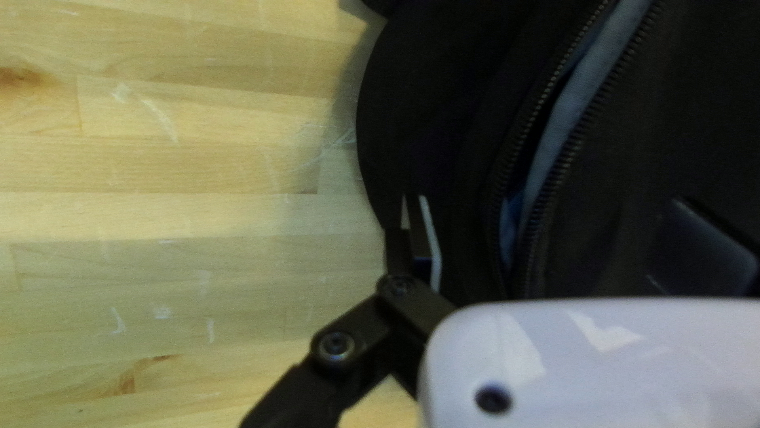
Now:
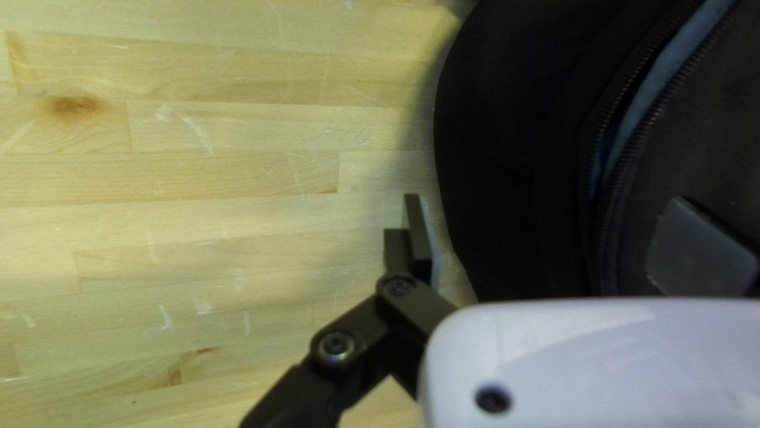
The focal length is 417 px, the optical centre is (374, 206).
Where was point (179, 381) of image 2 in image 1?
[133, 389]
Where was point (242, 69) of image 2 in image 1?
[213, 49]
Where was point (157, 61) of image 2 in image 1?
[114, 32]
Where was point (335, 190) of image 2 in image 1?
[315, 191]
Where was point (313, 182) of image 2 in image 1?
[291, 181]
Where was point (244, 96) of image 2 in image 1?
[216, 80]
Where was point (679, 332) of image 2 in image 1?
on the gripper
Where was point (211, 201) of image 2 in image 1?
[173, 196]
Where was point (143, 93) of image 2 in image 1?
[97, 68]
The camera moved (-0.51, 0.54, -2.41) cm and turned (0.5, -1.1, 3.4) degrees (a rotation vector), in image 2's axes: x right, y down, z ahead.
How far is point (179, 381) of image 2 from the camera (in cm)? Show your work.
Match in image 1: (133, 389)
Lens distortion: small
Without the rotation = (133, 389) rotated by (-0.5, 1.1, -3.4) degrees = (154, 405)
Shift in x = 154 − 179 = -25 px
Pixels from centre = 154 − 374 = -220 px
Depth = (focal length × move right − pixels from centre × move ahead) ÷ shift = (417 × (-0.51) − (-220) × (-2.41)) ÷ (-25) = (-212.67 − 530.2) ÷ (-25) = -742.87 ÷ (-25) = 29.7 cm
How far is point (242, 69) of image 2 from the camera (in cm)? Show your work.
Match in image 1: (213, 49)
Lens distortion: small
Without the rotation = (213, 49) rotated by (-0.5, 1.1, -3.4) degrees = (214, 64)
Shift in x = 214 − 242 = -28 px
Pixels from centre = 214 − 374 = -160 px
Depth = (focal length × move right − pixels from centre × move ahead) ÷ shift = (417 × (-0.51) − (-160) × (-2.41)) ÷ (-28) = (-212.67 − 385.6) ÷ (-28) = -598.27 ÷ (-28) = 21.4 cm
